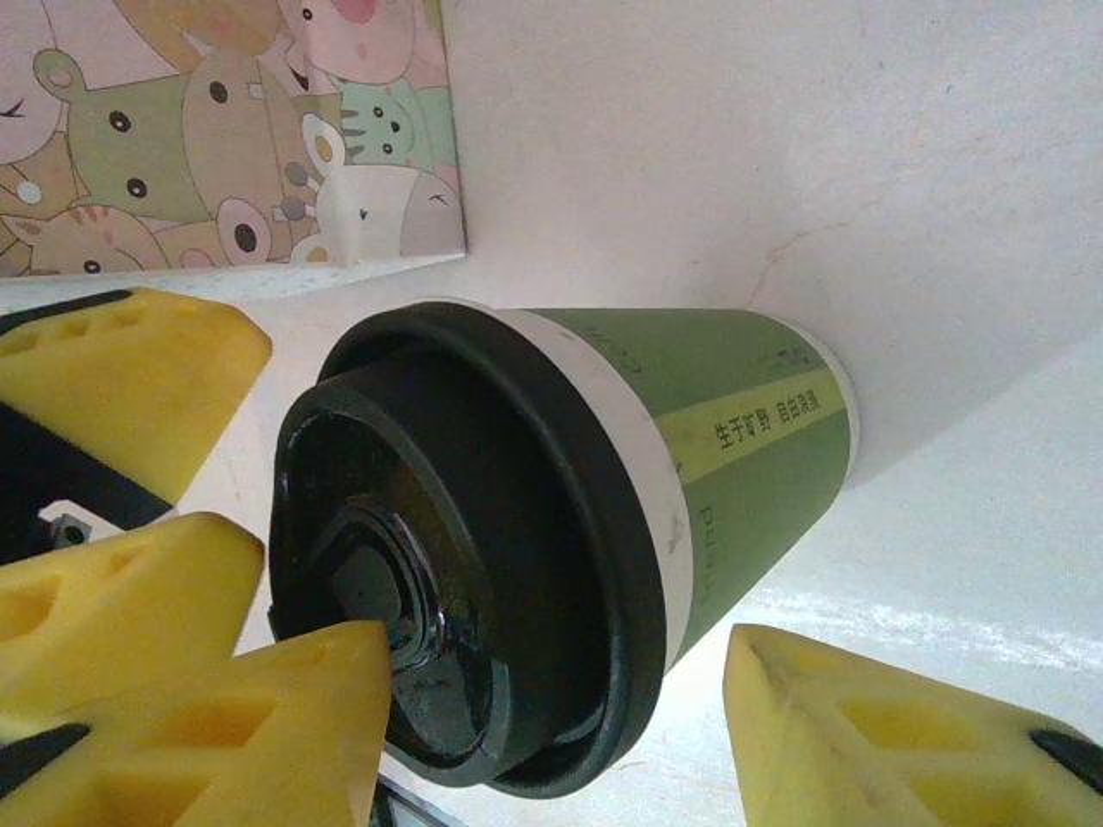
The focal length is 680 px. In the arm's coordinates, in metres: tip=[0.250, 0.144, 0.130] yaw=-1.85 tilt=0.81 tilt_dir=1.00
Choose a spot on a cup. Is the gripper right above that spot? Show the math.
Cup: pixel (741, 457)
Going straight down, the gripper lands at: (557, 655)
Offset right in the image ≈ -0.001 m
Offset up in the image ≈ 0.018 m
Image right, in the arm's axes = (cos(yaw), sin(yaw)) = (cos(-1.85), sin(-1.85)) = (-0.276, -0.961)
Image up, in the arm's axes = (-sin(yaw), cos(yaw)) = (0.961, -0.276)
Move = offset right × image right + offset up × image up = -0.001 × (-0.276, -0.961) + 0.018 × (0.961, -0.276) = (0.018, -0.004) m
Target = tip + move = (0.250, 0.144) + (0.018, -0.004) = (0.268, 0.140) m
Distance to move = √(0.018² + (-0.004)²) = 0.018 m
Lined up (within 0.02 m)? 0.018 < 0.02, so yes
